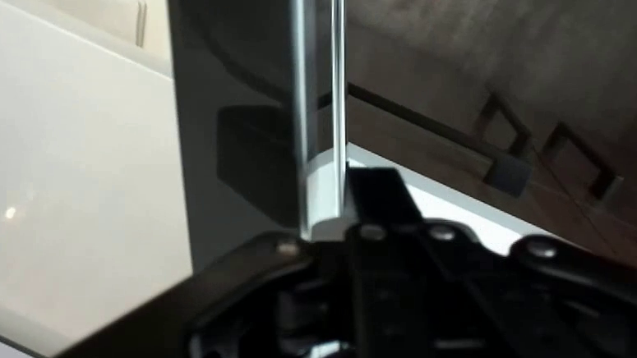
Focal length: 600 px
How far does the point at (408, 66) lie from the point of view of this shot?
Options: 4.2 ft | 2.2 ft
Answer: 4.2 ft
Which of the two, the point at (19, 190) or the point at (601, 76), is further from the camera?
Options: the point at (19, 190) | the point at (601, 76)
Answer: the point at (601, 76)
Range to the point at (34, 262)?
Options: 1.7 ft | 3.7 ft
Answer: 1.7 ft
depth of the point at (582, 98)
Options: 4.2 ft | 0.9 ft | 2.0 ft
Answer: 4.2 ft
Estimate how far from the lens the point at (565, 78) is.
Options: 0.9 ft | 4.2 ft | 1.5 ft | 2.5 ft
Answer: 4.2 ft
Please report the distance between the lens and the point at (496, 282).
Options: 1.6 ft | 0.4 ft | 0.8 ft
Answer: 0.4 ft
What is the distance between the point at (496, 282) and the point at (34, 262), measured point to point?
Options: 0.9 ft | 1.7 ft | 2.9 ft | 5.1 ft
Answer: 1.7 ft
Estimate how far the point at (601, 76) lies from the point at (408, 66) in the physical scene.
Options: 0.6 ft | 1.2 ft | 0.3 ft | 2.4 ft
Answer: 1.2 ft
